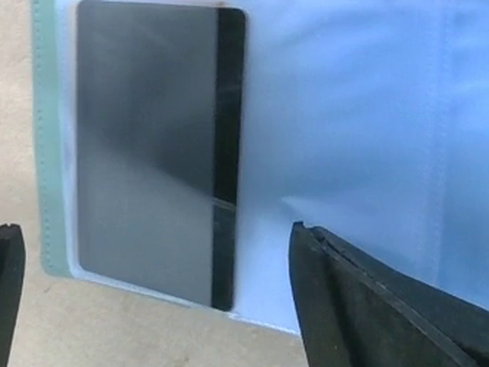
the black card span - 85 millimeters
